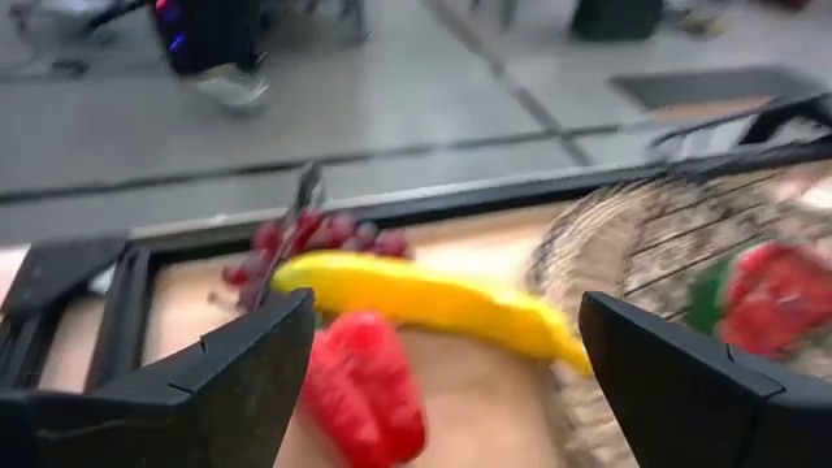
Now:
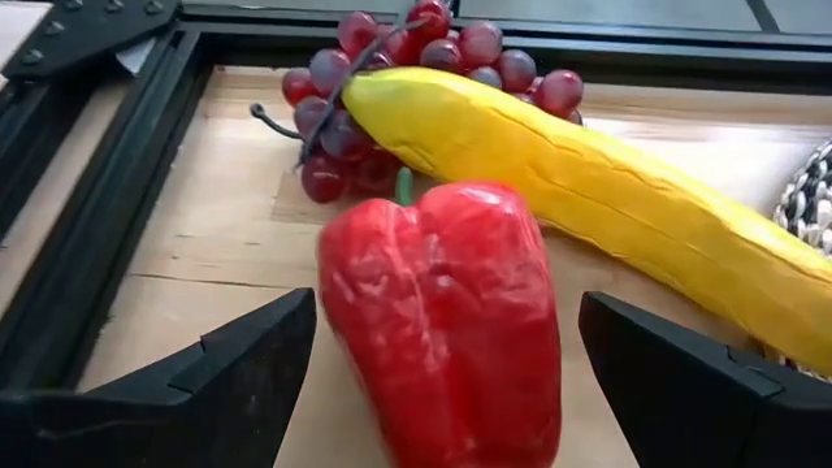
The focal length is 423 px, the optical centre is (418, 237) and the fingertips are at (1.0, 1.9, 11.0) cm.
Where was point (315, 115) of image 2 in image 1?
[253, 289]
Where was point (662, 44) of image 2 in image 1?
[448, 199]
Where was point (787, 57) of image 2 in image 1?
[517, 194]
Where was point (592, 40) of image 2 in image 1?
[407, 205]
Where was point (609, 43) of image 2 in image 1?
[417, 205]
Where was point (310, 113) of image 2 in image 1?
[249, 289]
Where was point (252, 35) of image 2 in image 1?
[189, 246]
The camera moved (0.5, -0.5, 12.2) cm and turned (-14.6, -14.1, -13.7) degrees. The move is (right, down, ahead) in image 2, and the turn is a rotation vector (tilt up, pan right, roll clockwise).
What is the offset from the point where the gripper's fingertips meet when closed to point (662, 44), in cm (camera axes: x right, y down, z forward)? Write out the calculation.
In image 1: (448, 199)
Lens distortion: small
With the camera's turn undone = (448, 199) rotated by (14.6, 14.1, 13.7) degrees = (584, 103)
Parallax in x = 584 - 662 = -78 px
Pixels from centre = 584 - 418 = 166 px
Depth = (focal length * move right - pixels from centre * move ahead) / parallax = (423 * 0.5 - 166 * 12.2) / (-78) = (211.5 - 2025.2) / (-78) = -1813.7 / (-78) = 23.3 cm
Right of the camera: about 13.6 cm
Down from the camera: about -10.7 cm
From the fingertips = (right, down, depth) - fingertips = (13.6, -10.7, 23.3) - (1.0, 1.9, 11.0) = (12.6, -12.6, 12.3) cm
Is that point where the fingertips would close? no
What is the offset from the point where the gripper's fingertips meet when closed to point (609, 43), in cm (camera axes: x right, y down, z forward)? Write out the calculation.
In image 1: (417, 205)
Lens distortion: small
With the camera's turn undone = (417, 205) rotated by (14.6, 14.1, 13.7) degrees = (548, 103)
Parallax in x = 548 - 609 = -61 px
Pixels from centre = 548 - 418 = 130 px
Depth = (focal length * move right - pixels from centre * move ahead) / parallax = (423 * 0.5 - 130 * 12.2) / (-61) = (211.5 - 1586) / (-61) = -1374.5 / (-61) = 22.5 cm
Right of the camera: about 10.3 cm
Down from the camera: about -10.5 cm
From the fingertips = (right, down, depth) - fingertips = (10.3, -10.5, 22.5) - (1.0, 1.9, 11.0) = (9.3, -12.4, 11.5) cm
Is that point where the fingertips would close? no
